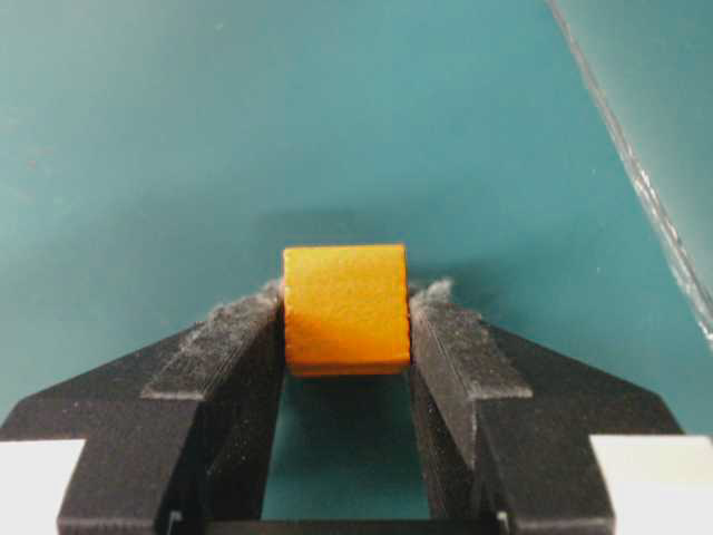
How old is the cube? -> I can't tell its age from the photo.
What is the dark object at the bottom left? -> It is one of the gripper's fingers.
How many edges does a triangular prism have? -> Nine edges
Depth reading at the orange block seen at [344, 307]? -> 0.155 m
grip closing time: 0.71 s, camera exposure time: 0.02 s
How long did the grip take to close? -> The grip took 0.71 s to close.
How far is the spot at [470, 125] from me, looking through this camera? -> 0.189 m
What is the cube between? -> The two gripper fingers
